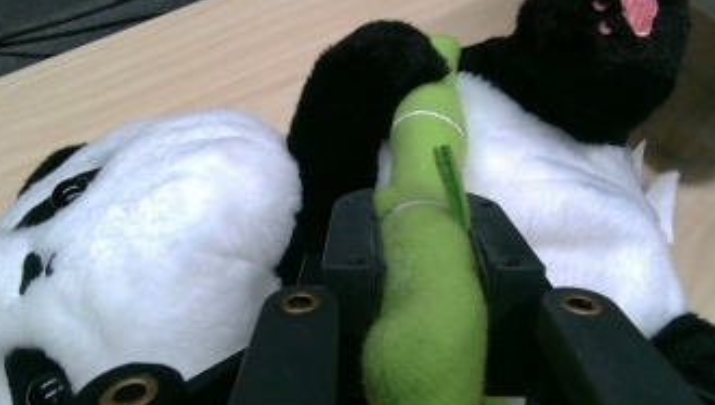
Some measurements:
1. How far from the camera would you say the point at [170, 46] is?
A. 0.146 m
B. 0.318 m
B
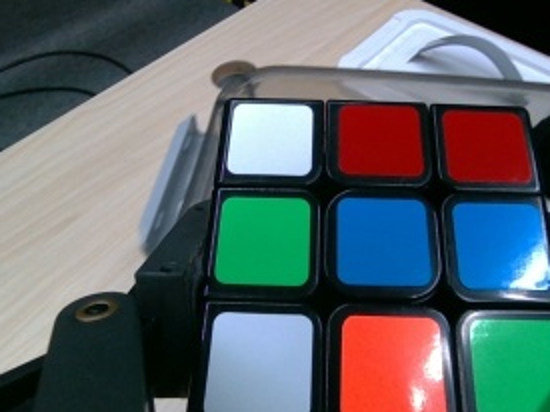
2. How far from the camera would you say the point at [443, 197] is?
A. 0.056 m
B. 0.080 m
B
